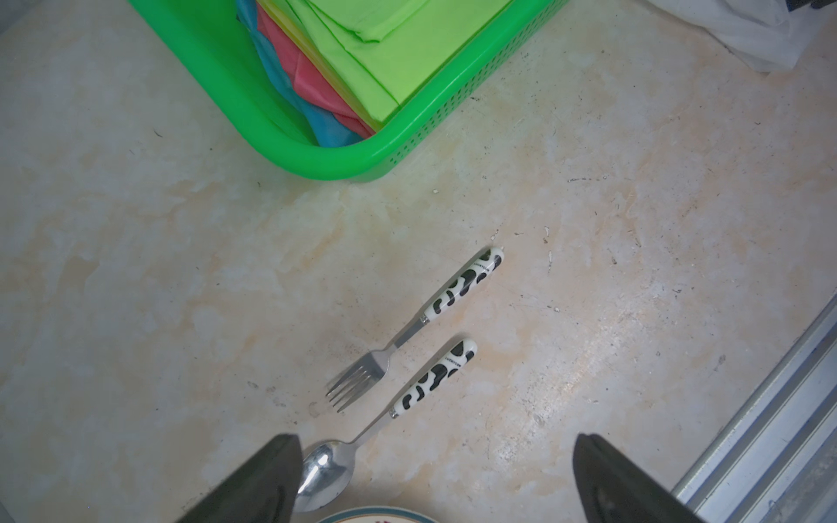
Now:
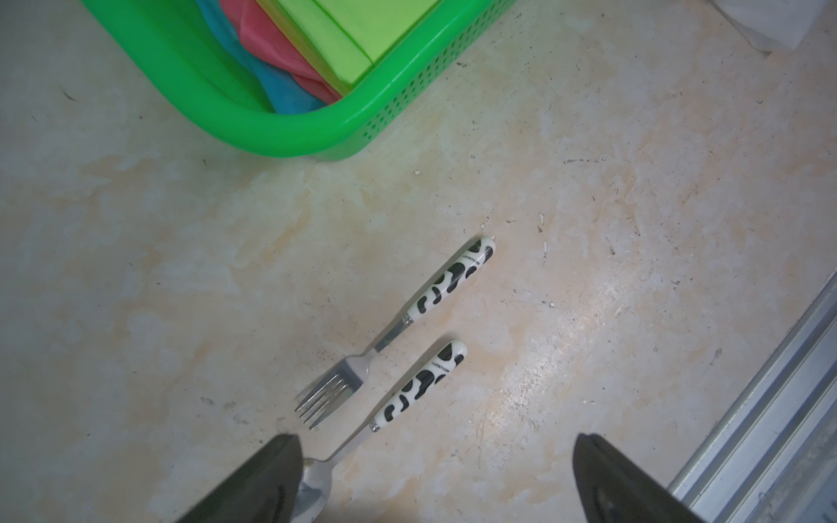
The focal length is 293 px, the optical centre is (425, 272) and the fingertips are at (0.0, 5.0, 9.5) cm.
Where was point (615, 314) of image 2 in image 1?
[617, 319]
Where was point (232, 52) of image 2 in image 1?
[285, 96]
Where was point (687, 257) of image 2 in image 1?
[688, 267]
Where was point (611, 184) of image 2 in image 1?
[612, 200]
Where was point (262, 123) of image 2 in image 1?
[312, 154]
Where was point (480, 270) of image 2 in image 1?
[490, 277]
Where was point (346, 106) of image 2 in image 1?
[377, 141]
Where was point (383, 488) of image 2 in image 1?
[400, 471]
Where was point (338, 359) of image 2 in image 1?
[363, 352]
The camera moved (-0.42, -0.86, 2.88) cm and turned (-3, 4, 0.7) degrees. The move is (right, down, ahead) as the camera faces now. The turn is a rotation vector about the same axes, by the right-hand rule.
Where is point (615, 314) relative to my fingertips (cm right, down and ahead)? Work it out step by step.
Same point in image 1: (617, 319)
Lens distortion: small
Without the rotation = (617, 319) rotated by (3, -4, -0.7) degrees = (588, 300)
Shift in x = 588 - 615 = -27 px
Pixels from centre = 588 - 425 = 163 px
Depth = (focal length * move right - pixels from centre * move ahead) / shift = (293 * (-0.42) - 163 * 2.88) / (-27) = (-123.06 - 469.44) / (-27) = -592.5 / (-27) = 21.9 cm
Right of the camera: about 14.1 cm
Down from the camera: about 2.9 cm
From the fingertips = (right, down, depth) - fingertips = (14.1, 2.9, 21.9) - (0.0, 5.0, 9.5) = (14.1, -2.1, 12.4) cm
Between the fingers? no
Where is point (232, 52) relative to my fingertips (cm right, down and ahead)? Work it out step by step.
Same point in image 1: (285, 96)
Lens distortion: small
Without the rotation = (285, 96) rotated by (3, -4, -0.7) degrees = (251, 69)
Shift in x = 251 - 232 = 19 px
Pixels from centre = 251 - 425 = -174 px
Depth = (focal length * move right - pixels from centre * move ahead) / shift = (293 * (-0.42) - (-174) * 2.88) / 19 = (-123.06 - (-501.12)) / 19 = 378.06 / 19 = 19.9 cm
Right of the camera: about -13.2 cm
Down from the camera: about -14.1 cm
From the fingertips = (right, down, depth) - fingertips = (-13.2, -14.1, 19.9) - (0.0, 5.0, 9.5) = (-13.2, -19.1, 10.4) cm
Between the fingers? no
